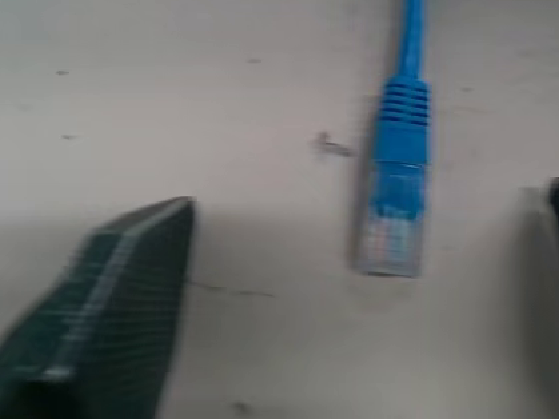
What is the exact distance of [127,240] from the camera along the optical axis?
0.243ft

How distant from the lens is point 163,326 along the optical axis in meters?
0.083

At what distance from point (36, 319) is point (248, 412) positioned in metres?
0.042

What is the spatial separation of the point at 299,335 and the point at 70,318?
4.4 cm

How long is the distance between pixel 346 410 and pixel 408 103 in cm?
5.7

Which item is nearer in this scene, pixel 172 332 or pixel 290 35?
pixel 172 332

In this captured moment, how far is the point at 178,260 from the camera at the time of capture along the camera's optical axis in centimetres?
8.7

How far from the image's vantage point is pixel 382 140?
9.8cm

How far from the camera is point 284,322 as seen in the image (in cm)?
9.7

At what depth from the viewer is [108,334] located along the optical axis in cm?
6.6

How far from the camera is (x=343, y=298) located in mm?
98

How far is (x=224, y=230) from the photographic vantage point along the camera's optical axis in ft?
0.340

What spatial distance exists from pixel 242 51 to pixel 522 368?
0.084m

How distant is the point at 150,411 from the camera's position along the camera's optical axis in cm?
7.8

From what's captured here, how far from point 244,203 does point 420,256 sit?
3.5 centimetres

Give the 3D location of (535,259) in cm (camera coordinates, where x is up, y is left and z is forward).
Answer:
(-0.9, -4.8, 9.6)

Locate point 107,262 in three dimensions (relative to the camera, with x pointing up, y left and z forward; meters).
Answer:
(-0.007, 0.022, 0.071)

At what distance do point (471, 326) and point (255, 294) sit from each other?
0.130 ft

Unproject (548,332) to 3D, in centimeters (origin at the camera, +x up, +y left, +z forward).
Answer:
(-2.2, -4.8, 9.1)
